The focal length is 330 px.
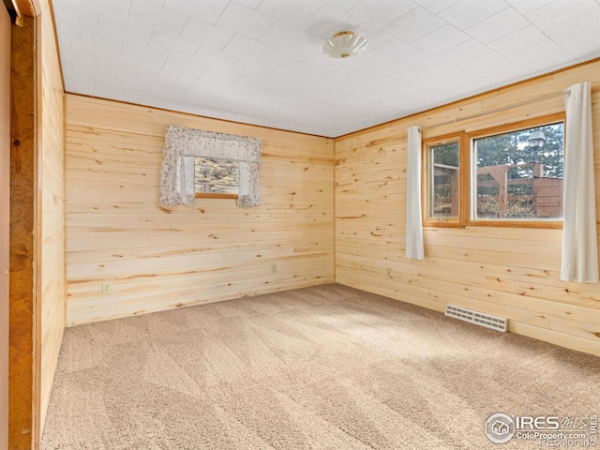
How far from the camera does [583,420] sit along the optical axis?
5.70ft

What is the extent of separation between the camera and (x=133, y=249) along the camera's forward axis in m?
3.45

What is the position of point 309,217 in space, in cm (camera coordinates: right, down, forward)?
(14, -10, 476)

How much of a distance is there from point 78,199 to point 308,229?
9.12 feet

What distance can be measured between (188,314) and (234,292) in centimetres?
73

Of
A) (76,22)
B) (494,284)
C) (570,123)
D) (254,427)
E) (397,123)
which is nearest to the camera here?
(254,427)

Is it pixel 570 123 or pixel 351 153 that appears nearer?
pixel 570 123

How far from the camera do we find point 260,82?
2893mm

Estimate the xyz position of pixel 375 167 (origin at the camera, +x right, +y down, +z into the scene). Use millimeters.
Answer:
(980, -749, 4285)

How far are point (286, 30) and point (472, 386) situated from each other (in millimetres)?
2512

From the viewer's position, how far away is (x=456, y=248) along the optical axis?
341 cm

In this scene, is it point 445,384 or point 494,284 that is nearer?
point 445,384

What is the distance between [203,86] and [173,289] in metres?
2.17

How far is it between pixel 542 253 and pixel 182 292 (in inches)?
140

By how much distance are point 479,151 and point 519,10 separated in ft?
5.18

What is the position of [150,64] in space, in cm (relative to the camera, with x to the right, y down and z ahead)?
(-115, -123, 253)

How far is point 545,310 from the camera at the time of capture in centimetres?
275

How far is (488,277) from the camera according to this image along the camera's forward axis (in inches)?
123

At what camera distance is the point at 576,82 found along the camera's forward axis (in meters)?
2.55

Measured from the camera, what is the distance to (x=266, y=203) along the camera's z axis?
14.3 ft

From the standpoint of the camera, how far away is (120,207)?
338 cm

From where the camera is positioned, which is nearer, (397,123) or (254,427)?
(254,427)

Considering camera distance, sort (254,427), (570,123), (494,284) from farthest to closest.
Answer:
(494,284)
(570,123)
(254,427)
